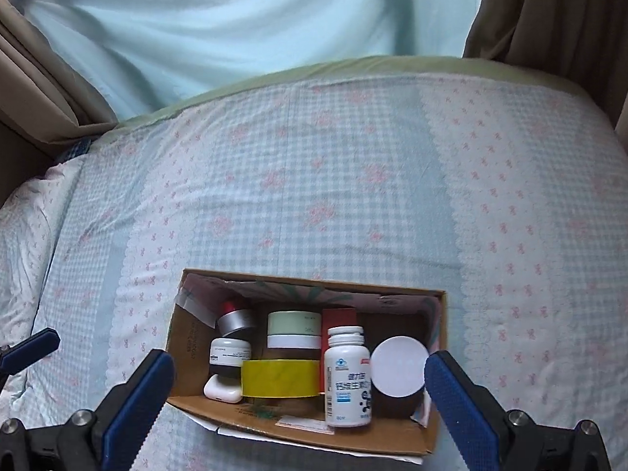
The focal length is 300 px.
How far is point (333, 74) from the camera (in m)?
0.55
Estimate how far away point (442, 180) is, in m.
0.41
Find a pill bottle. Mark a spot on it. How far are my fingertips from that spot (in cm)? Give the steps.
Where the fingertips would meet: pixel (300, 352), depth ≈ 12.9 cm
Pill bottle: pixel (347, 376), depth ≈ 28.4 cm
Forward = object depth - fingertip depth = 28.4 - 12.9 = 15.5 cm
Right of the fingertips ≈ 4.9 cm
Down from the fingertips ≈ 7.1 cm
Distance = √(forward² + right² + down²) = √(15.5² + 4.9² + 7.1²) = 17.7 cm
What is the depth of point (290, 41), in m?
0.69
